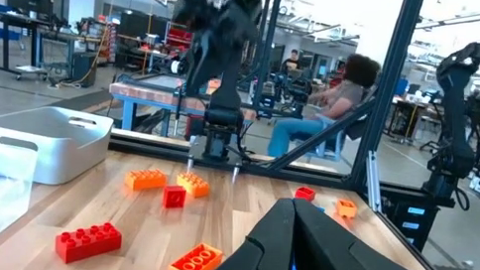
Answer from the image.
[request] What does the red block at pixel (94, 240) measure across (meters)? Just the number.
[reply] 0.032
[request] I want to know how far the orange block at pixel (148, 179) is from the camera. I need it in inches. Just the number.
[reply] 22.9
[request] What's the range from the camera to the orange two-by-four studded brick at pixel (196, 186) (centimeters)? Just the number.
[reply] 59.4
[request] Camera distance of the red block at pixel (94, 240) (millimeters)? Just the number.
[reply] 379
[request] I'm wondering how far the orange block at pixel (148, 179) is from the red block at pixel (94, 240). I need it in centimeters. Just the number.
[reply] 21.1
